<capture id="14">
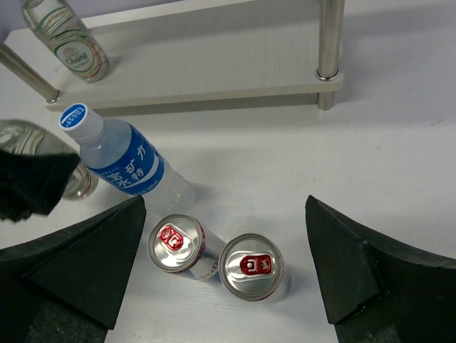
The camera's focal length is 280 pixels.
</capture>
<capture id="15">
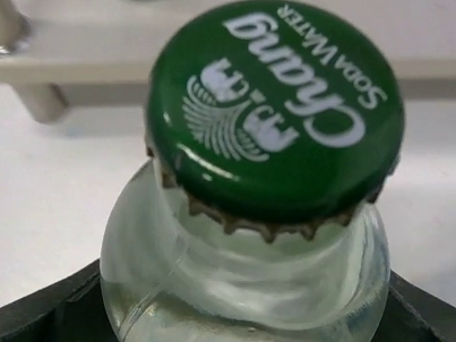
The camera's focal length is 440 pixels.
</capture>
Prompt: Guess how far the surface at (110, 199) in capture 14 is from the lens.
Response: 44.6 cm

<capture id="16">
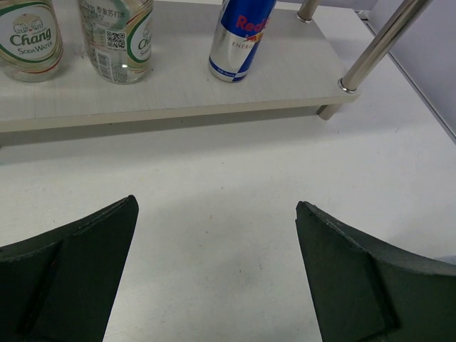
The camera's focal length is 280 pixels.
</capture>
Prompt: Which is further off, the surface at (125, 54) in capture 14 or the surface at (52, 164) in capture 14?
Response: The surface at (125, 54) in capture 14

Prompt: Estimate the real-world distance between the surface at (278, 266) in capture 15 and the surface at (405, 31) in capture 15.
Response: 22.2 cm

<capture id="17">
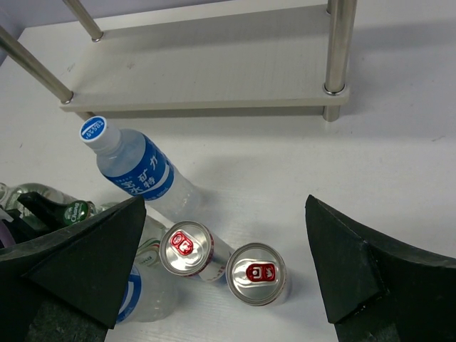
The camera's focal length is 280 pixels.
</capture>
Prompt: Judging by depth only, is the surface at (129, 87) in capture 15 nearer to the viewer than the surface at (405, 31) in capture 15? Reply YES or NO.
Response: NO

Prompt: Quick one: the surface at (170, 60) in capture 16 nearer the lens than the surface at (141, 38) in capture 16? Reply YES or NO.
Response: NO

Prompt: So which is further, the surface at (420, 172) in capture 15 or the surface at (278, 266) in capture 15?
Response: The surface at (420, 172) in capture 15

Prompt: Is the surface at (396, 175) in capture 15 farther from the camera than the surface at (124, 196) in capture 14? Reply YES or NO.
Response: NO

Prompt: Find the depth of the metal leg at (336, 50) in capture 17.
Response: 32.2 cm

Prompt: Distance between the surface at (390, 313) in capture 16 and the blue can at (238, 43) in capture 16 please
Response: 29.2 cm

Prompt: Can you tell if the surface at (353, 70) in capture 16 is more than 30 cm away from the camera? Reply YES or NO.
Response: YES

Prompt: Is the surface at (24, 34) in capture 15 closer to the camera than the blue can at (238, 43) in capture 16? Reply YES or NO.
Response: YES

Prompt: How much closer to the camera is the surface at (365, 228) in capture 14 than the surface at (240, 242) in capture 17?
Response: 29.0 cm

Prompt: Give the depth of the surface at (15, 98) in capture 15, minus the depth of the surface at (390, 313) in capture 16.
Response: 24.6 cm

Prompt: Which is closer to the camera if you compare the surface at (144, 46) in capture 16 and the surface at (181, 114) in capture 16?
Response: The surface at (144, 46) in capture 16

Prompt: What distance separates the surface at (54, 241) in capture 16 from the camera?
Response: 8.6 cm

